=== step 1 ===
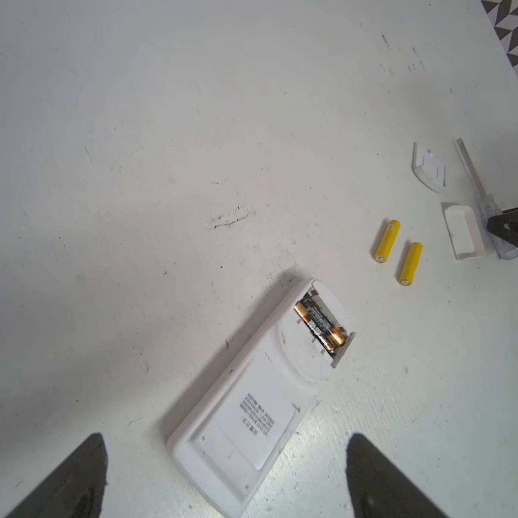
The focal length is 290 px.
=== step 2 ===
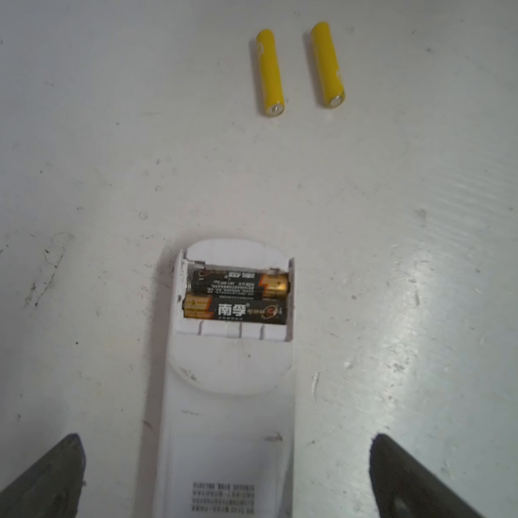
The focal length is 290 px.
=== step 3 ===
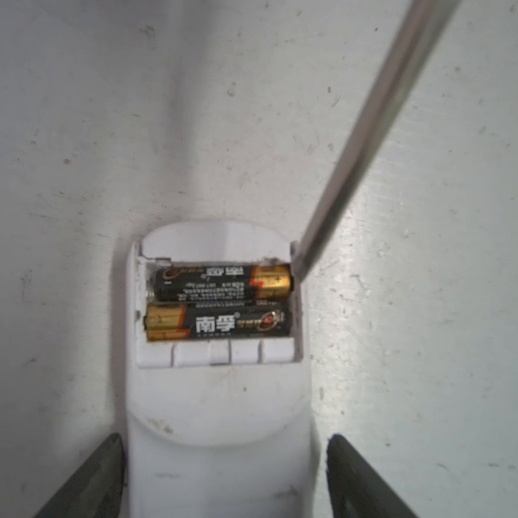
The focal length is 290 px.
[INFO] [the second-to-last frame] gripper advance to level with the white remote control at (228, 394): 1 inch.
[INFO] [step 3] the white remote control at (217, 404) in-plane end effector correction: Left by 0 inches, then up by 1 inch.
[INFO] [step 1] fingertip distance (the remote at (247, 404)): 3 inches.
